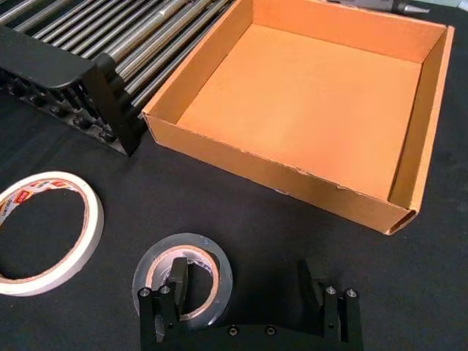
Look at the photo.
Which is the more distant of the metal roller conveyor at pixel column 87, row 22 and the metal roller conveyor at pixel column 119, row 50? metal roller conveyor at pixel column 87, row 22
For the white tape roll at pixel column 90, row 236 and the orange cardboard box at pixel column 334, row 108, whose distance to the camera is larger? orange cardboard box
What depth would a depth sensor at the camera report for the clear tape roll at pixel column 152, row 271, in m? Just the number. 0.181
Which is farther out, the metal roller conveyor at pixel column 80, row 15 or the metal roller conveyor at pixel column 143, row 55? metal roller conveyor at pixel column 80, row 15
